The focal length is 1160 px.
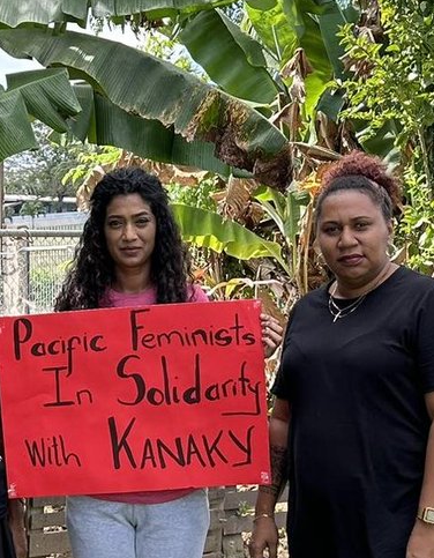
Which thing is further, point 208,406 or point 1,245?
point 1,245

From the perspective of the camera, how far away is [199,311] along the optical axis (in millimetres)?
3425

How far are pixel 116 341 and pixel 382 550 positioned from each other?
3.27ft

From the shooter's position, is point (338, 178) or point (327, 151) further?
point (327, 151)

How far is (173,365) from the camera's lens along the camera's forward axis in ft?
11.3

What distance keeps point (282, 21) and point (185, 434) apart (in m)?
6.06

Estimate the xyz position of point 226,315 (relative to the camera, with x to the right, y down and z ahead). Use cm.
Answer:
(3, 11, 343)

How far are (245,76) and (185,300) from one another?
266 centimetres

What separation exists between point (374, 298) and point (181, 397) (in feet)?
2.18

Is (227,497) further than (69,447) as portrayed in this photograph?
Yes

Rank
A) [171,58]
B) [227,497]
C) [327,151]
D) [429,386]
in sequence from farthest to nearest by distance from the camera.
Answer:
1. [171,58]
2. [327,151]
3. [227,497]
4. [429,386]

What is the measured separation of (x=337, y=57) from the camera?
9.88m

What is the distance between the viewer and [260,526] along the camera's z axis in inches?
137

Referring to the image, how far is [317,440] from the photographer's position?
311 centimetres

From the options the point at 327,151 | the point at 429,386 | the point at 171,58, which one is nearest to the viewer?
the point at 429,386

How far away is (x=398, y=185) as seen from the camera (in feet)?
11.4

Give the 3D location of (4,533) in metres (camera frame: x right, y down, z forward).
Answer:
(-0.65, 0.77, 3.46)

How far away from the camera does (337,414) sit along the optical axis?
308cm

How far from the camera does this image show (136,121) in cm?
507

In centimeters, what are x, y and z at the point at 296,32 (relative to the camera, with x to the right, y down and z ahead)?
(59, -185, 897)

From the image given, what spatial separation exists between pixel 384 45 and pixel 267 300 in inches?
90.0

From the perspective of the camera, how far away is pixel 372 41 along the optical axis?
395 inches

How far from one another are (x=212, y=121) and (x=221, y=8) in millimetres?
1724
